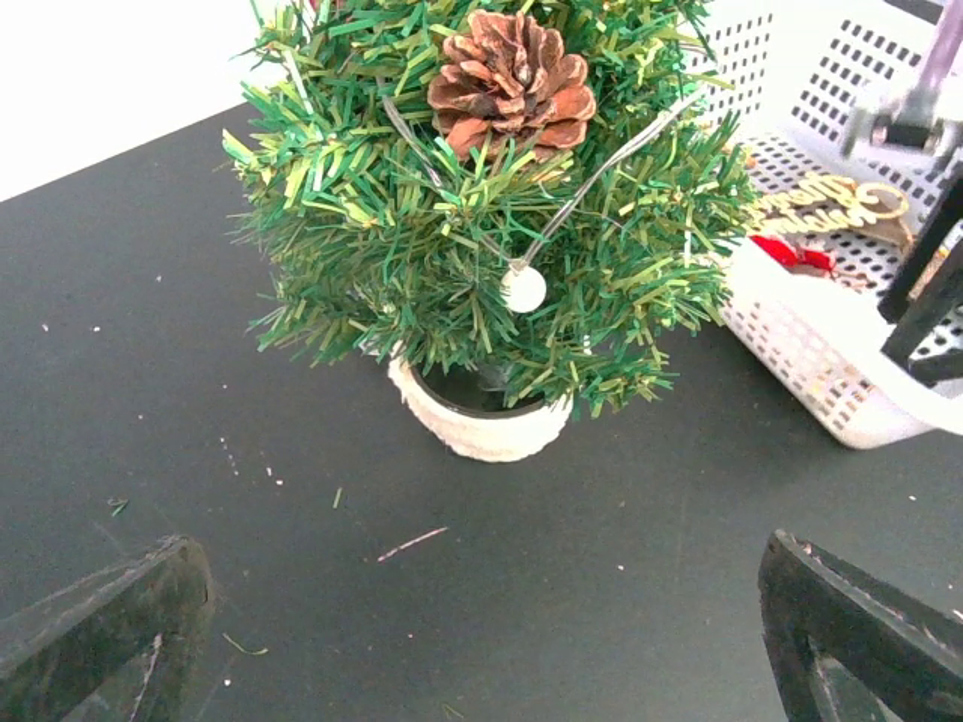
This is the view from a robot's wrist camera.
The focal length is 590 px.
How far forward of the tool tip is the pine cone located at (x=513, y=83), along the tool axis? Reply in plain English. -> Along the gripper's pointing direction, the pine cone located at (x=513, y=83) lies ahead of the fingertips by 0.089 m.
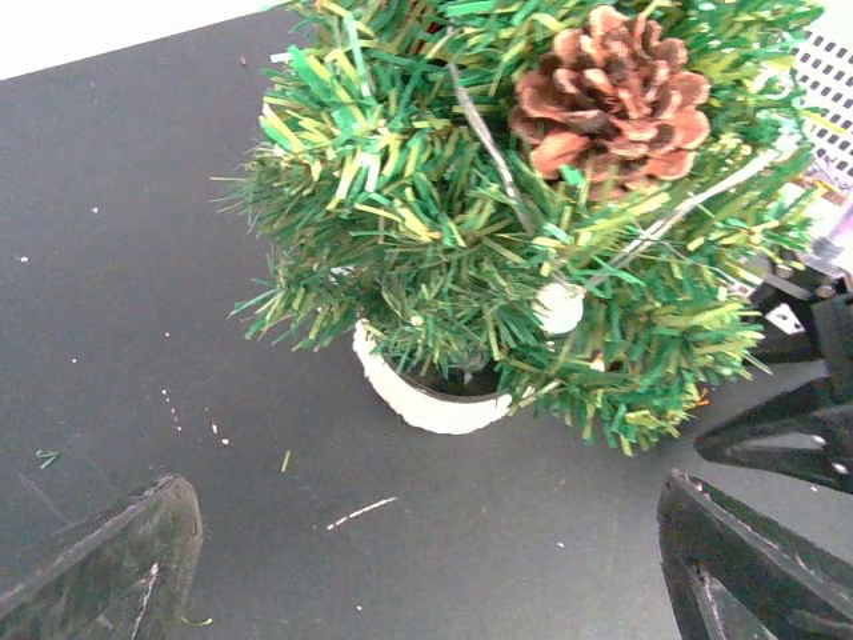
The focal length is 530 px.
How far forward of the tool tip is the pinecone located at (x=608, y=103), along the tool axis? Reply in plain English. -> Along the gripper's pointing direction, the pinecone located at (x=608, y=103) lies ahead of the fingertips by 0.049 m.
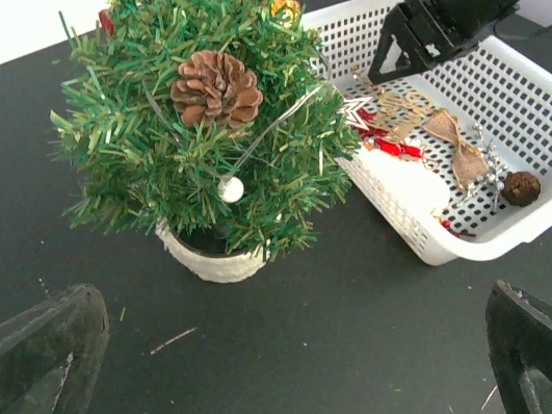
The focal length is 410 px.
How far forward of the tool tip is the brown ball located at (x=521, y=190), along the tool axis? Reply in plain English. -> Along the gripper's pointing direction, the brown ball located at (x=521, y=190) lies ahead of the fingertips by 0.307 m.
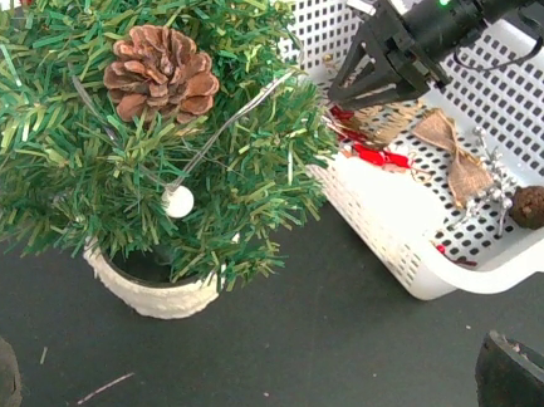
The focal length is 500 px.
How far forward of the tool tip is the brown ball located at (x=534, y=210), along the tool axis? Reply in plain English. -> Along the gripper's pointing direction, the brown ball located at (x=534, y=210) lies ahead of the fingertips by 0.301 m.
